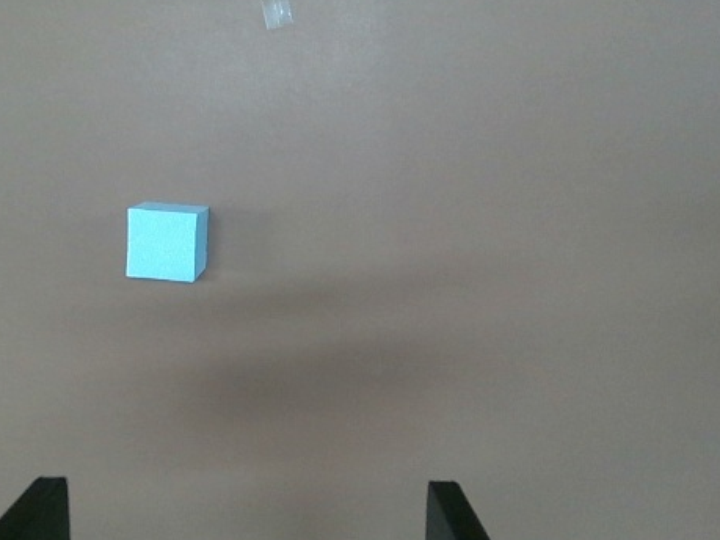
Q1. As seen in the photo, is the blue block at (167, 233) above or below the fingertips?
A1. The blue block at (167, 233) appears above the fingertips in the photo.

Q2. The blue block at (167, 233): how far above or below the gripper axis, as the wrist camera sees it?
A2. It's 5.6 cm up.

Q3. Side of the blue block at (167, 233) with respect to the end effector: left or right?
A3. From what I can see, left.

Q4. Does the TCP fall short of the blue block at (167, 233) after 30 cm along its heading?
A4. Yes.

